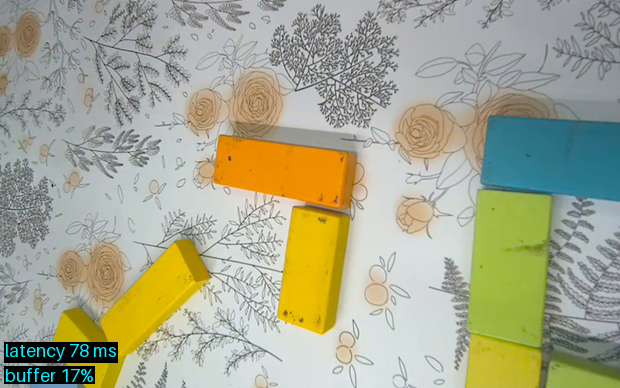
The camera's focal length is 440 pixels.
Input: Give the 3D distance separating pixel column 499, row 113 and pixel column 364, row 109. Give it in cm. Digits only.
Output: 6.7
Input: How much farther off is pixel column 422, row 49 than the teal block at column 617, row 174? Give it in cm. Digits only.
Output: 4.9
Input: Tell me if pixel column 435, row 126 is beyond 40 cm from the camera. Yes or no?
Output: No.
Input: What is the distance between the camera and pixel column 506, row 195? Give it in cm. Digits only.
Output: 19.5
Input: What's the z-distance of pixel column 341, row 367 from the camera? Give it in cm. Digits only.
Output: 24.5
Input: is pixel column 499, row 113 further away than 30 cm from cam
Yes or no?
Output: No.
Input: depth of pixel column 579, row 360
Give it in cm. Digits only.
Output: 19.3
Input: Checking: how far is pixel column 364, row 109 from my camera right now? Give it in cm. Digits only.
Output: 24.1
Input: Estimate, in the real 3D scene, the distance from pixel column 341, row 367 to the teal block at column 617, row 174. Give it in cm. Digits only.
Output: 15.6
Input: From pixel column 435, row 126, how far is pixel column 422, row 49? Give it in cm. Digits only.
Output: 3.9
